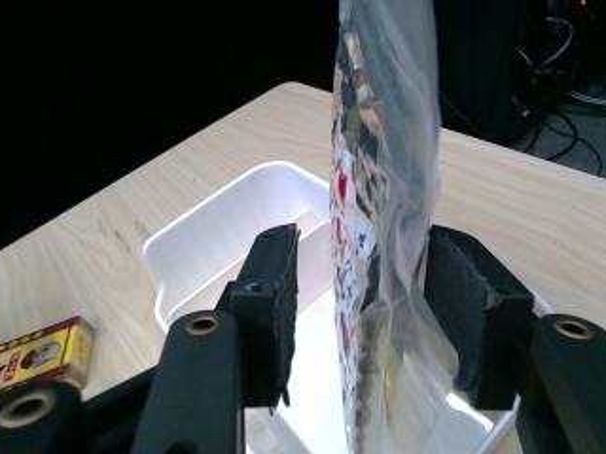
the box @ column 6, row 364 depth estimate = 13.4 in
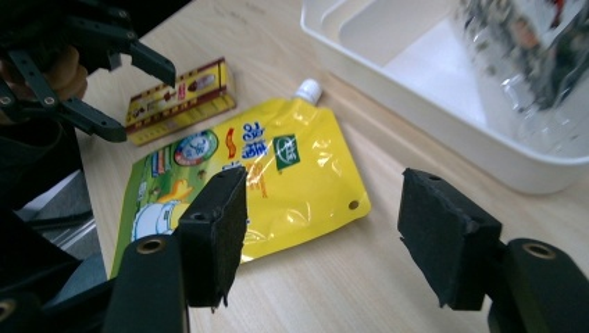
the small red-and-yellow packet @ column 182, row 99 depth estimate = 12.0 in
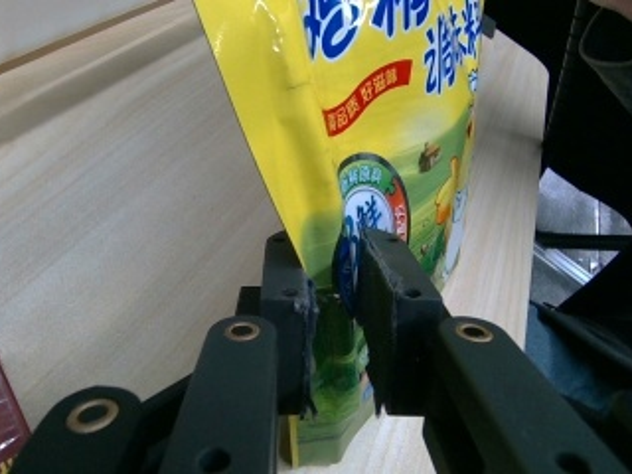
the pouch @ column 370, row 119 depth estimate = 3.8 in
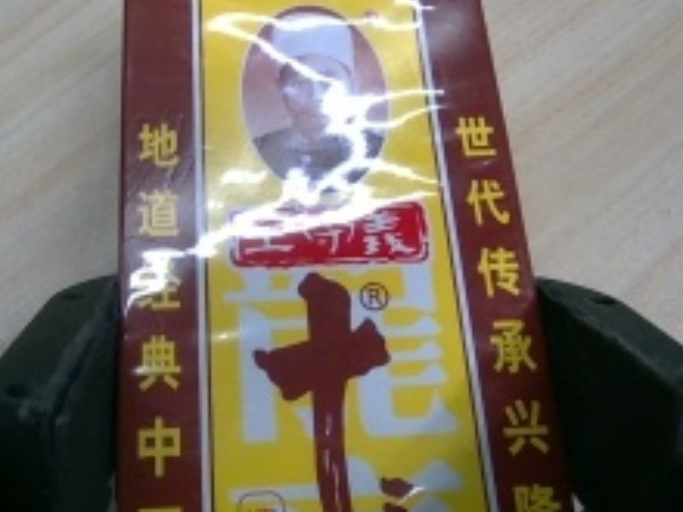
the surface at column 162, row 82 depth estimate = 3.5 in
